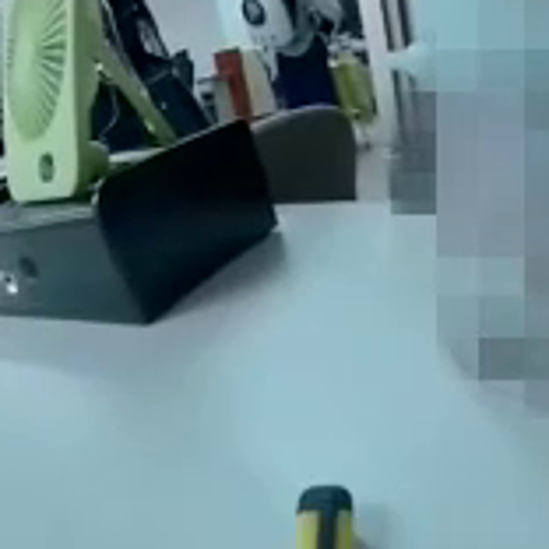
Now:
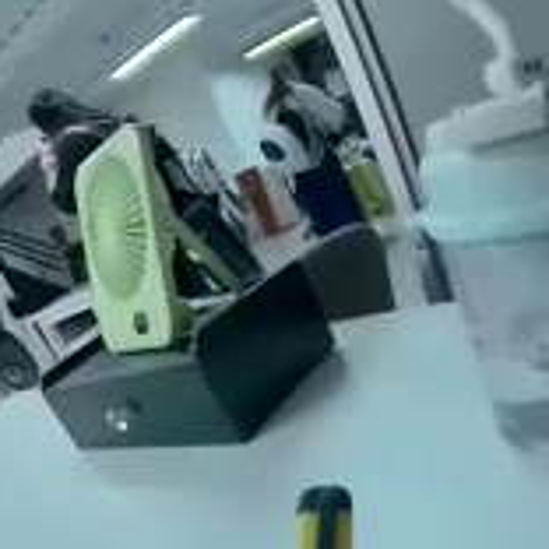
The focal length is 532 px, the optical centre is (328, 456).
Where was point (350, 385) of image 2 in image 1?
[287, 274]
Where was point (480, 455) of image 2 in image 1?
[427, 381]
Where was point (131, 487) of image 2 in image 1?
[24, 364]
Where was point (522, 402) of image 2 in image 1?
[487, 334]
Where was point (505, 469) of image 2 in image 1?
[456, 403]
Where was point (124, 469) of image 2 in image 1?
[17, 342]
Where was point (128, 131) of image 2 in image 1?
out of view
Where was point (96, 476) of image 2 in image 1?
out of view
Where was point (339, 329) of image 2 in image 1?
[285, 211]
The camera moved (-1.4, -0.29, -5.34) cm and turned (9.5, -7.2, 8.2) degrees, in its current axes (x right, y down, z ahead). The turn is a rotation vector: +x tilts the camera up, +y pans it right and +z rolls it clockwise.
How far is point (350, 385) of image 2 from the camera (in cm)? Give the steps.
Match in image 1: (287, 274)
Lens distortion: too large to triangulate
Estimated depth ≈ 37.6 cm
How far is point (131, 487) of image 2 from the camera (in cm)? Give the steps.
Match in image 1: (24, 364)
Lens distortion: too large to triangulate
Estimated depth ≈ 37.9 cm
